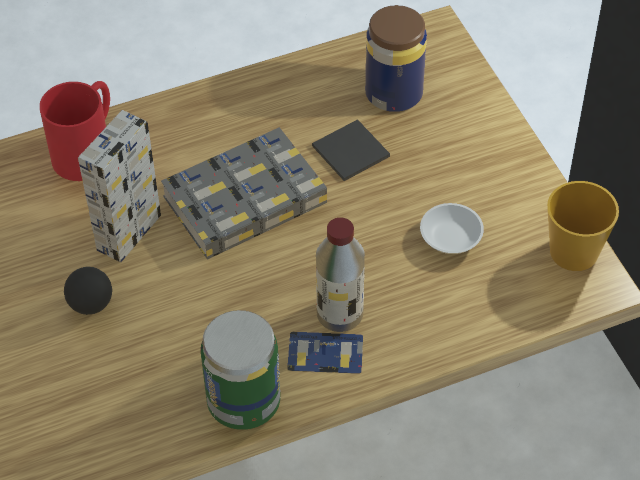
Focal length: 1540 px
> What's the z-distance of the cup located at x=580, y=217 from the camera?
1.87 meters
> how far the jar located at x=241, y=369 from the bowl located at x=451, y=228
0.39 meters
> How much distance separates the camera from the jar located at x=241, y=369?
1.63 meters
